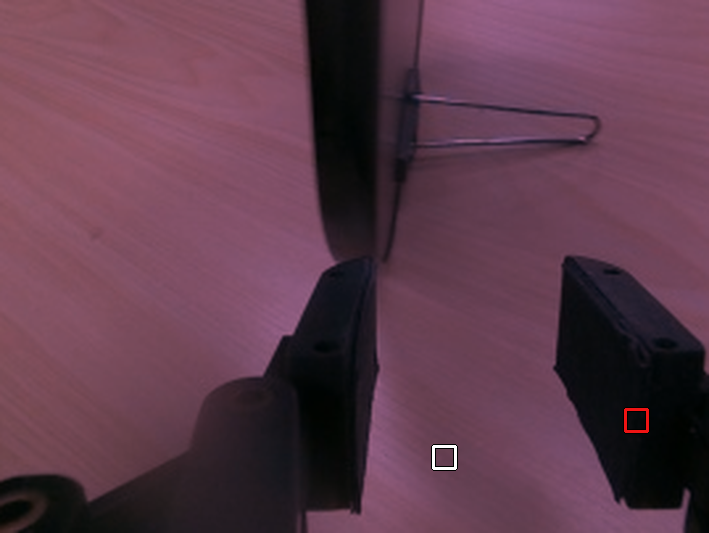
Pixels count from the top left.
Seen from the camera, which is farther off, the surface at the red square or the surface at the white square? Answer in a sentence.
Of the surface at the red square and the surface at the white square, the more remote from the camera is the surface at the white square.
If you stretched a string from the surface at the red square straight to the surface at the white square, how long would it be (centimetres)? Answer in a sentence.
The actual distance between the surface at the red square and the surface at the white square is close to 9.0 cm.
